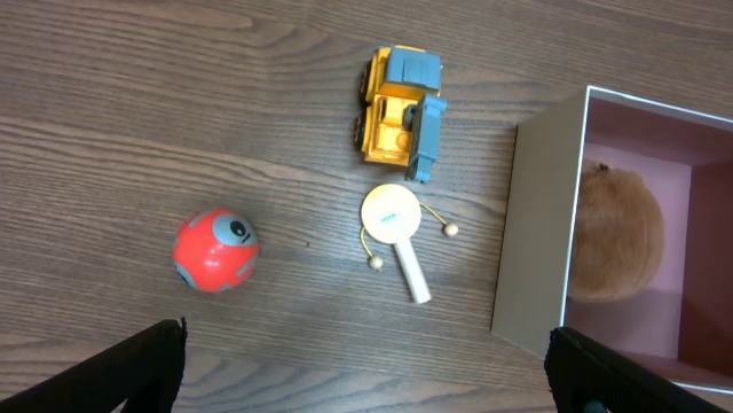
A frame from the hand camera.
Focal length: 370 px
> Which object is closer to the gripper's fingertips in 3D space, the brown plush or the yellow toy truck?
yellow toy truck
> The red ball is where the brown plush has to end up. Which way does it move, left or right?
left
